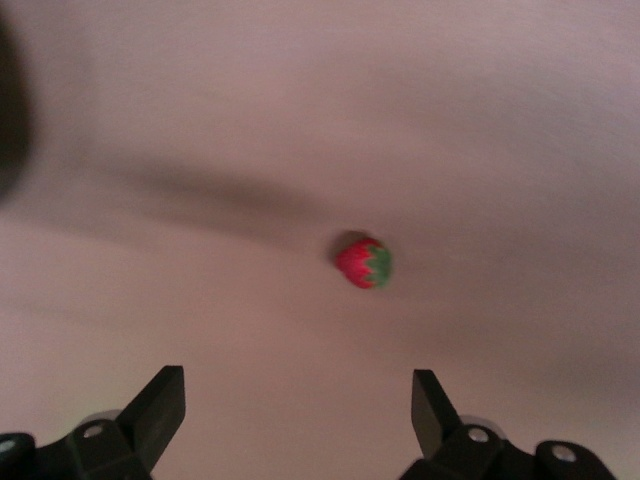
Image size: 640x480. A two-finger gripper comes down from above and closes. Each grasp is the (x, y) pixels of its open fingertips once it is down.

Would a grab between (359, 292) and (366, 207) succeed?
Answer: Yes

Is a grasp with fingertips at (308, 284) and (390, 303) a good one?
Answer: No

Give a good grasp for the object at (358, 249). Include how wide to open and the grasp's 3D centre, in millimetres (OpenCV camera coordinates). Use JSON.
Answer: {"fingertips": [[320, 258], [405, 246]], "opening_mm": 53, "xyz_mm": [25, 5, 245]}

